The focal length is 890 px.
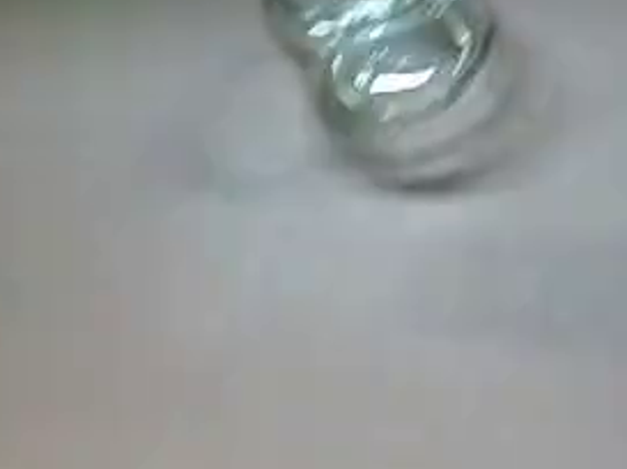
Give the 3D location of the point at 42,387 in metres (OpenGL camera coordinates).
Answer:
(-0.108, -0.061, -0.352)

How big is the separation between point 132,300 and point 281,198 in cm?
7.3

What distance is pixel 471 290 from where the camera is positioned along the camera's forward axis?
31.6 cm

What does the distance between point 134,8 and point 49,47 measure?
0.050 m

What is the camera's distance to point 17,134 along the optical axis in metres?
0.434

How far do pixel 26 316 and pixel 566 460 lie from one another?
0.224m

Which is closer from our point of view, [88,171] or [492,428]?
[492,428]

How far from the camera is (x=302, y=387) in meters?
0.317

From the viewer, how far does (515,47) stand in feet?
1.192

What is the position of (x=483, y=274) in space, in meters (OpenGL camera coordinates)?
(0.060, -0.014, -0.317)

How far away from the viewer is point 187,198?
0.378 m

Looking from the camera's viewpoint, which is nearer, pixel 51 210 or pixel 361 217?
pixel 361 217

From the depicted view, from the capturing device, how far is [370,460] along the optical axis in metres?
0.296

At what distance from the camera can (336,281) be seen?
13.17 inches

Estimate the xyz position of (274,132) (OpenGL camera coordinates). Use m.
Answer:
(-0.017, 0.044, -0.381)

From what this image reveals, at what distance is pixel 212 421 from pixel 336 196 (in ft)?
0.328

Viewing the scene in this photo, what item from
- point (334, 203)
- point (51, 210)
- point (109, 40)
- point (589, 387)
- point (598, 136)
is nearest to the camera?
point (589, 387)

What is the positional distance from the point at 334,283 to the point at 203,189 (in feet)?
0.261

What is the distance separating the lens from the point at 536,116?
0.343 m

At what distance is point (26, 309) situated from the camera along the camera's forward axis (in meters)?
0.375

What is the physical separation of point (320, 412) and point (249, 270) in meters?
0.068

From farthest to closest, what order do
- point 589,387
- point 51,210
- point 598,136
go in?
point 51,210, point 598,136, point 589,387

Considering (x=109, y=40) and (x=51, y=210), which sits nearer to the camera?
(x=51, y=210)
